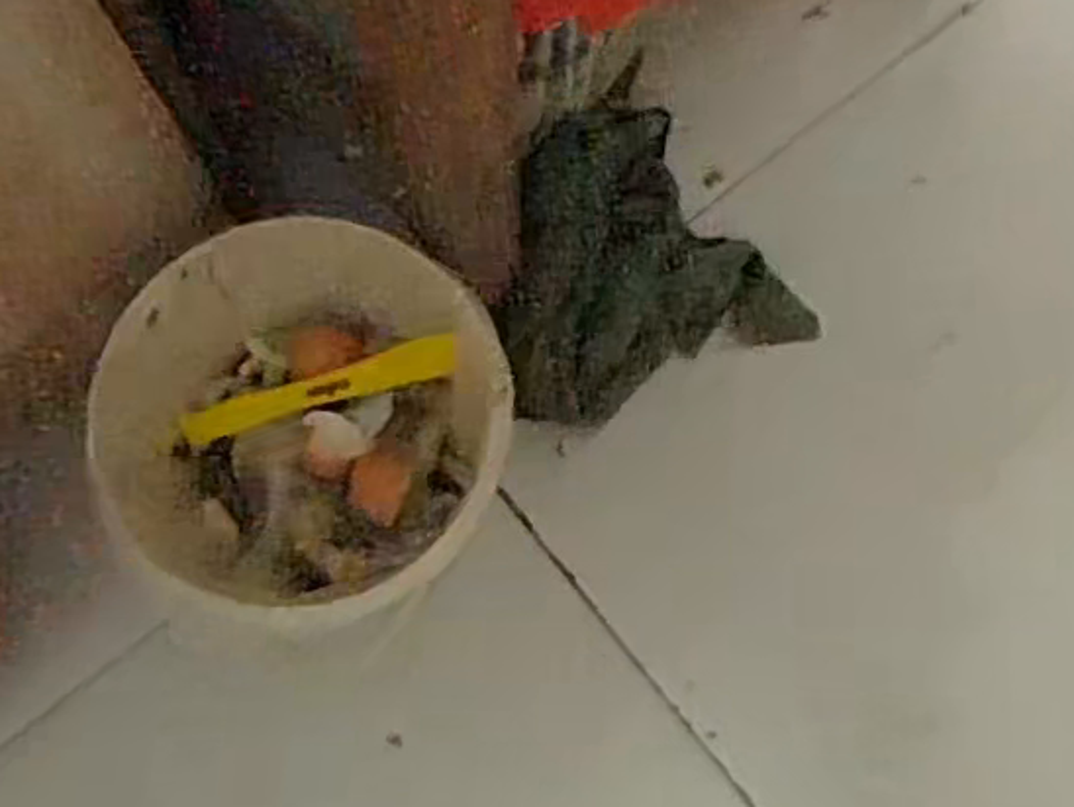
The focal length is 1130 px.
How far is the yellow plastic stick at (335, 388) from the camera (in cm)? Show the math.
Edge pixels: (179, 430), (457, 350)
Physical span ≈ 16.0 cm
Apparent span = √((457 − 179)² + (430 − 350)²) = 289 px
Distance from the camera = focal length × physical span ÷ apparent span = 1130 × 16.0 ÷ 289 = 62.6 cm
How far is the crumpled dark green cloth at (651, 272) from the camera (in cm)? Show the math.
Edge pixels: (495, 318), (818, 318)
Physical span ≈ 20.9 cm
Apparent span = 818 − 495 = 323 px
Distance from the camera = focal length × physical span ÷ apparent span = 1130 × 20.9 ÷ 323 = 73.1 cm
